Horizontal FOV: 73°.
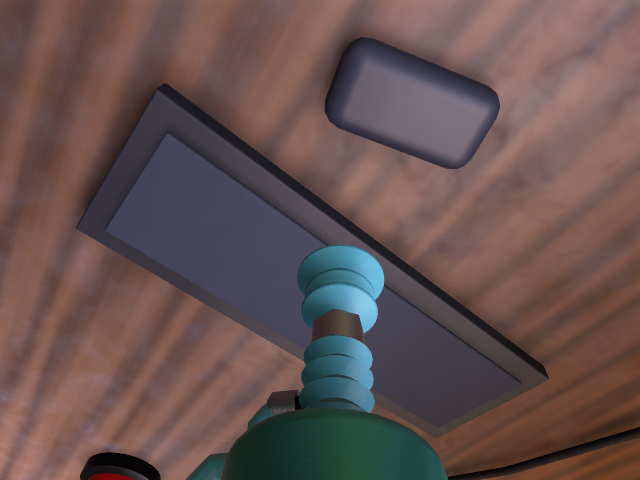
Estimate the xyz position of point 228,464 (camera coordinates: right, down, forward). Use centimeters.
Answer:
(-1.5, 3.7, 7.1)

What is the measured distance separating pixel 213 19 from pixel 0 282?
0.340 metres

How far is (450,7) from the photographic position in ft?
0.872

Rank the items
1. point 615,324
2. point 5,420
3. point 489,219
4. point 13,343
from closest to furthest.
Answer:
point 489,219 → point 615,324 → point 13,343 → point 5,420

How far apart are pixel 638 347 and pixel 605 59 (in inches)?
11.57

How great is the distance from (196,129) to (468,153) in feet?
0.616

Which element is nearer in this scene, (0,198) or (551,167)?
(551,167)

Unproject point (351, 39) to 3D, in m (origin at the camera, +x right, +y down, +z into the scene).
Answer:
(0.020, -0.130, 0.280)

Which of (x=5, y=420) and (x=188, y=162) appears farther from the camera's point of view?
(x=5, y=420)

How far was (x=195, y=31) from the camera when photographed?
28.3 centimetres

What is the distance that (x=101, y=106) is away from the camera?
0.316m

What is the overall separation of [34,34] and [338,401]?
331 mm

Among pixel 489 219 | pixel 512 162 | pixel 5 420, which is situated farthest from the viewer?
pixel 5 420

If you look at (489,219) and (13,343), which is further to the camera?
(13,343)

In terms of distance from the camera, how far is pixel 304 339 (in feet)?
1.349

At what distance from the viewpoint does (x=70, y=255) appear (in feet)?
1.310

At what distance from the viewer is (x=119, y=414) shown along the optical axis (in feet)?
1.787

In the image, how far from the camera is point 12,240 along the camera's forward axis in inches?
15.48

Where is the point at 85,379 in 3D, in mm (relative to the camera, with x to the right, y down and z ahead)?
(-276, 164, 507)

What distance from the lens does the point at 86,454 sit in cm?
60.7

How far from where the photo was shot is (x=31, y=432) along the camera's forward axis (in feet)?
1.911

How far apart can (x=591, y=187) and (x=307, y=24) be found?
242 mm

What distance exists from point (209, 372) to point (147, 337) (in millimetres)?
79
